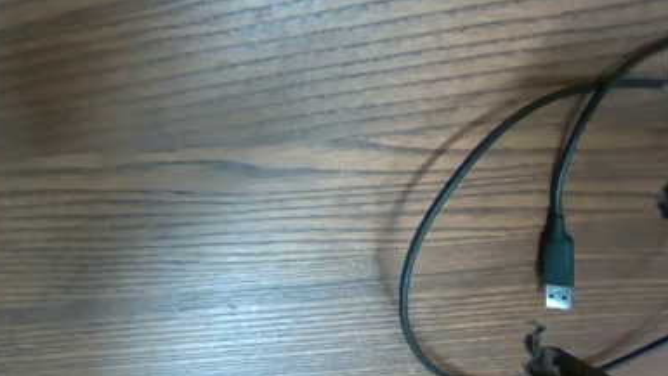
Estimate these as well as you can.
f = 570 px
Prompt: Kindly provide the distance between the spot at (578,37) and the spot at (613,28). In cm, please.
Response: 1.7 cm

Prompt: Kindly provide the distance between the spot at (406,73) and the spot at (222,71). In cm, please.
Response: 8.3 cm

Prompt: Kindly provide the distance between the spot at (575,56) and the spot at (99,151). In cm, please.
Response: 22.2 cm

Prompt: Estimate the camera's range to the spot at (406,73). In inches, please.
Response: 10.2 in

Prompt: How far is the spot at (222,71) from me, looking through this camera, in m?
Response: 0.238 m

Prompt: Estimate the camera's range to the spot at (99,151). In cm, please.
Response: 23.6 cm

